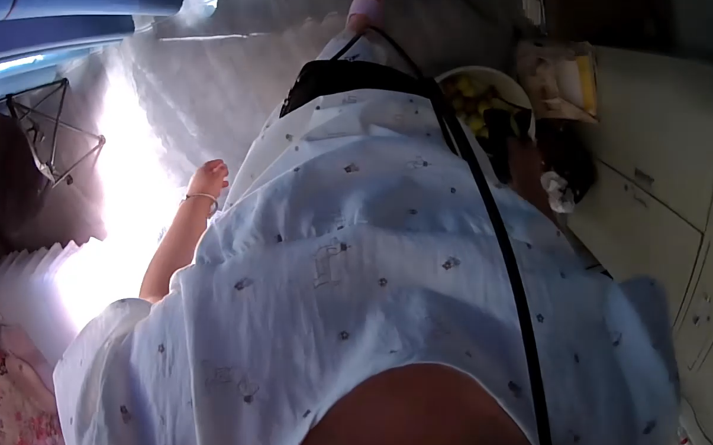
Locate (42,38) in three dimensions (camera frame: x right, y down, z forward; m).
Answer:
(-0.888, -0.489, 0.627)

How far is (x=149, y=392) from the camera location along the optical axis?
152 millimetres

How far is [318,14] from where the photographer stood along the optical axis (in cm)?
114.7

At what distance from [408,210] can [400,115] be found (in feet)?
0.463

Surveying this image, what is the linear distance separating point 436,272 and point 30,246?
2.546 metres

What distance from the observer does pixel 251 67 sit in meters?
1.245

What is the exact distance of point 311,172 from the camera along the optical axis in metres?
0.252

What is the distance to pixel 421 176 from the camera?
0.272m

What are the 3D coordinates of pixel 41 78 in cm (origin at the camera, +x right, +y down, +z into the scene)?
(-137.1, -58.4, 102.8)

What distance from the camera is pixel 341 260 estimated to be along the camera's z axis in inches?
8.19

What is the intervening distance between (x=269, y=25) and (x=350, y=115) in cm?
108.7

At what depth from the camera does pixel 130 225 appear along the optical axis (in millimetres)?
1526

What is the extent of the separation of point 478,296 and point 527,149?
484 mm

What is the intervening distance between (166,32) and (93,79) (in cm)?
45.3

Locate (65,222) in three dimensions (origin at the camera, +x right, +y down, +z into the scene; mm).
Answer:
(-1630, 36, 1555)

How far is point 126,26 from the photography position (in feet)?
3.205

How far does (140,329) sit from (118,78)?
1.552 meters

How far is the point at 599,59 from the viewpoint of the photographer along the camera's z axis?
3.229 ft
